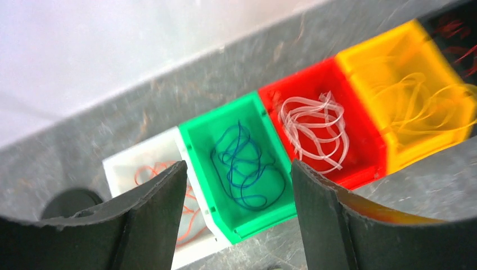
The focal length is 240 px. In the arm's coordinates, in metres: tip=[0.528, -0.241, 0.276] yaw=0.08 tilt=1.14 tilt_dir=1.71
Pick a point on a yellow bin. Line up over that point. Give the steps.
Yellow bin: pixel (418, 99)
Where the gripper would land: (260, 187)
Error right in the image ≈ 0.247 m
Error up in the image ≈ 0.127 m
Image right, in the arm's axes = (cos(yaw), sin(yaw)) = (cos(0.08), sin(0.08)) = (0.997, 0.080)
Image up, in the arm's axes = (-sin(yaw), cos(yaw)) = (-0.080, 0.997)
Move = error right * image right + error up * image up = 0.247 * (0.997, 0.080) + 0.127 * (-0.080, 0.997) = (0.236, 0.146) m
Target = tip + move = (0.528, -0.241) + (0.236, 0.146) = (0.764, -0.095) m
Distance to move = sqrt(0.236^2 + 0.146^2) = 0.278 m
Lined up before the move (within 0.02 m)? 0.278 >= 0.02, so no
